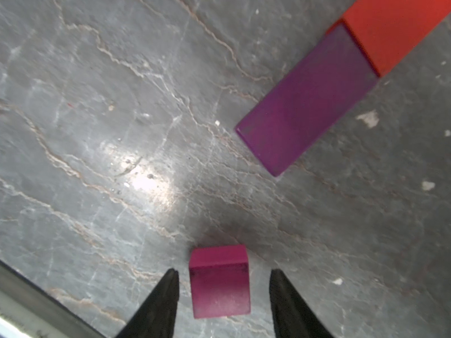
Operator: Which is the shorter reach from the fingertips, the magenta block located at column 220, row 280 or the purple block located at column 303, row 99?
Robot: the magenta block
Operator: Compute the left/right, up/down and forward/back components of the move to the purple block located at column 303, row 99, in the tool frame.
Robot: right by 3.1 cm, up by 7.7 cm and forward by 2.3 cm
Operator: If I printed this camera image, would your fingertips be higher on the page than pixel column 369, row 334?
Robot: yes
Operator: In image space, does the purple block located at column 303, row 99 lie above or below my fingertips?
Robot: above
